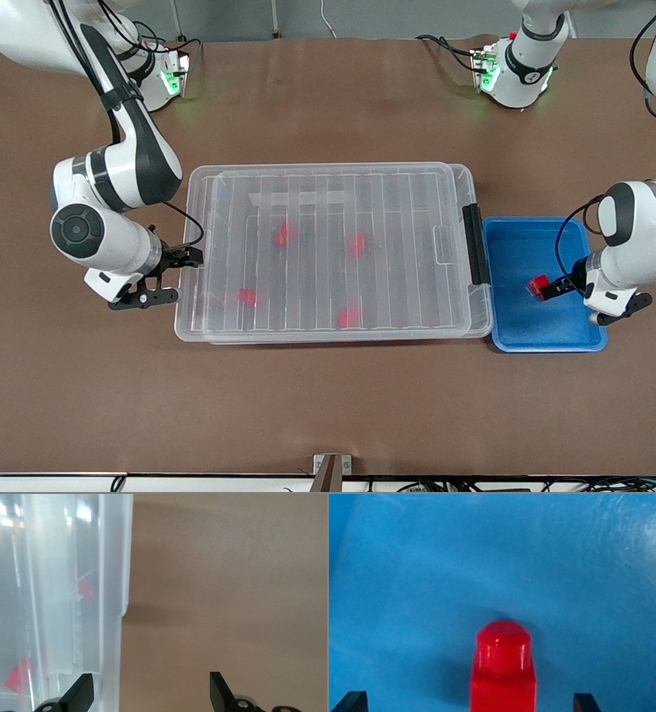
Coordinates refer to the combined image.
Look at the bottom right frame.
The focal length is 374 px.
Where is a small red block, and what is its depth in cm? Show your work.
Location: (504, 687)
Endpoints: (470, 683), (537, 685)
Apparent size = sqrt((537 - 470)**2 + (685 - 683)**2) = 67 px
True size ~ 3.0 cm
Depth = focal length * true size / apparent size = 374 * 3.0 / 67 = 16.7 cm
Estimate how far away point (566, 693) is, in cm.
20.5
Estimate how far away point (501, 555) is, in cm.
18.4
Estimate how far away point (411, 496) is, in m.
0.177
